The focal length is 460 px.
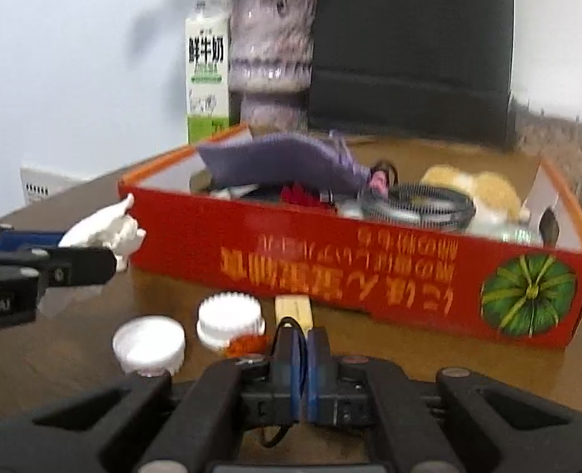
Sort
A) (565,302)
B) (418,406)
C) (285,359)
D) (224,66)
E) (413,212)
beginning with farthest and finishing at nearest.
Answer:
(224,66) > (413,212) > (565,302) > (285,359) > (418,406)

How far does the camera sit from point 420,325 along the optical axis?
0.942ft

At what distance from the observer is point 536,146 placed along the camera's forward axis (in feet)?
1.60

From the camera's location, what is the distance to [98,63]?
3.069 feet

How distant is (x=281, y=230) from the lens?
291mm

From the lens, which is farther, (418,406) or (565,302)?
(565,302)

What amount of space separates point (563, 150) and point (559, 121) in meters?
0.04

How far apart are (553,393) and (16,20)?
1416mm

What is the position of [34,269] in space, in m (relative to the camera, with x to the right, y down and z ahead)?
(-0.097, 0.013, 0.155)

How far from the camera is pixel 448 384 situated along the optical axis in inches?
3.28

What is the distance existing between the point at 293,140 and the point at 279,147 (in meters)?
0.01

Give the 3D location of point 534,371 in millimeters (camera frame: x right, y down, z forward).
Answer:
(147, 83, 244)

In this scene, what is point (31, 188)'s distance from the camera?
1232 millimetres

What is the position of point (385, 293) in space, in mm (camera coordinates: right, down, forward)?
(59, 36, 286)

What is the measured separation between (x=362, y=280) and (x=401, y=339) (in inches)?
1.76

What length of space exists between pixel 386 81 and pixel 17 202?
1.28 m

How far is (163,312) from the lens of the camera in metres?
0.31

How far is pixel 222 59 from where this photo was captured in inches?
26.46

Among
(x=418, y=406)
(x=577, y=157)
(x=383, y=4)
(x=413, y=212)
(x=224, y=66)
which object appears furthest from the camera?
(x=224, y=66)

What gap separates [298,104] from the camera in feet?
2.12

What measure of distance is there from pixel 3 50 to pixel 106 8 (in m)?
0.51

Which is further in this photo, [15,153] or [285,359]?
[15,153]

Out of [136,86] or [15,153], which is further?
[15,153]
